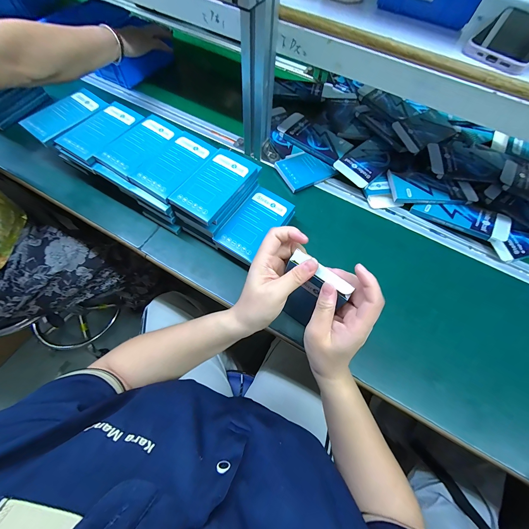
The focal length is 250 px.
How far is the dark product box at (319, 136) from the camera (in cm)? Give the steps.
Edge pixels: (282, 121), (343, 155)
True size ≈ 15.1 cm
Apparent size = sqrt((343 - 282)^2 + (155 - 121)^2) = 70 px
Depth = focal length * true size / apparent size = 250 * 15.1 / 70 = 53.9 cm
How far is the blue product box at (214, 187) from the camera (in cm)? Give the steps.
Edge pixels: (187, 214), (244, 157)
True size ≈ 13.1 cm
Apparent size = sqrt((244 - 187)^2 + (214 - 157)^2) = 81 px
Depth = focal length * true size / apparent size = 250 * 13.1 / 81 = 40.4 cm
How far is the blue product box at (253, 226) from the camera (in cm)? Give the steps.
Edge pixels: (280, 196), (229, 254)
True size ≈ 13.1 cm
Apparent size = sqrt((280 - 229)^2 + (254 - 196)^2) = 77 px
Depth = focal length * true size / apparent size = 250 * 13.1 / 77 = 42.5 cm
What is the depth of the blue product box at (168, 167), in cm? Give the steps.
Edge pixels: (196, 137), (146, 191)
True size ≈ 12.4 cm
Apparent size = sqrt((196 - 146)^2 + (191 - 137)^2) = 74 px
Depth = focal length * true size / apparent size = 250 * 12.4 / 74 = 41.9 cm
